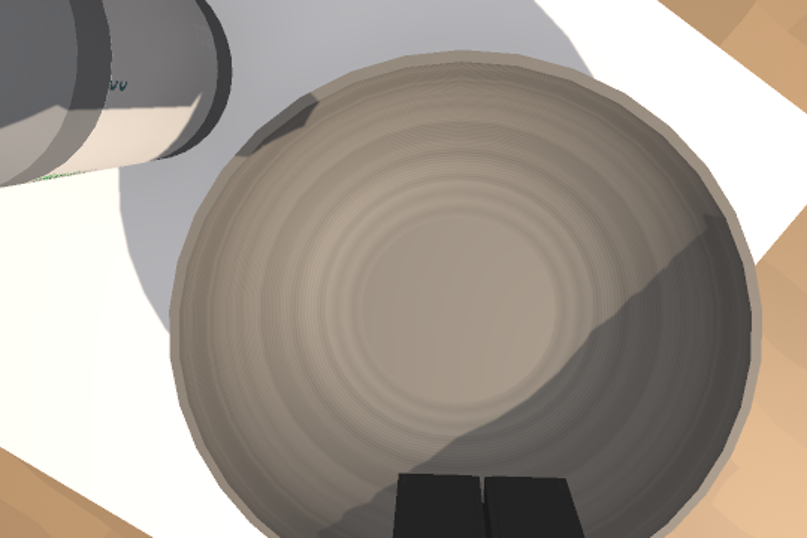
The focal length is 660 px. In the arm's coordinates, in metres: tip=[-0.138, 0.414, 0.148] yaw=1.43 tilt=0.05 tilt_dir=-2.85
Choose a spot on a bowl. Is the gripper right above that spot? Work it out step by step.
Bowl: pixel (465, 301)
Spot straight below the gripper: (463, 304)
Offset right in the picture ~ 0.001 m
Offset up in the picture ~ 0.002 m
Picture right, in the arm's axes = (cos(yaw), sin(yaw)) = (cos(1.43), sin(1.43)) = (0.140, 0.990)
Picture up, in the arm's axes = (-sin(yaw), cos(yaw)) = (-0.990, 0.140)
Move = offset right * picture right + offset up * picture up = 0.001 * (0.140, 0.990) + 0.002 * (-0.990, 0.140) = (-0.002, 0.001) m
Target = tip + move = (-0.138, 0.414) + (-0.002, 0.001) = (-0.140, 0.415) m
Distance to move = sqrt((-0.002)**2 + 0.001**2) = 0.002 m
Lined up (within 0.02 m)? 0.002 < 0.02, so yes
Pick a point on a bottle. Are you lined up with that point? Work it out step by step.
Bottle: pixel (75, 87)
Spot straight below the gripper: (463, 304)
Offset right in the picture ~ -0.084 m
Offset up in the picture ~ 0.071 m
Picture right, in the arm's axes = (cos(yaw), sin(yaw)) = (cos(1.43), sin(1.43)) = (0.140, 0.990)
Picture up, in the arm's axes = (-sin(yaw), cos(yaw)) = (-0.990, 0.140)
Move = offset right * picture right + offset up * picture up = -0.084 * (0.140, 0.990) + 0.071 * (-0.990, 0.140) = (-0.082, -0.073) m
Target = tip + move = (-0.138, 0.414) + (-0.082, -0.073) = (-0.220, 0.341) m
Distance to move = sqrt((-0.082)**2 + (-0.073)**2) = 0.110 m
Lined up (within 0.02 m)? 0.110 >= 0.02, so no
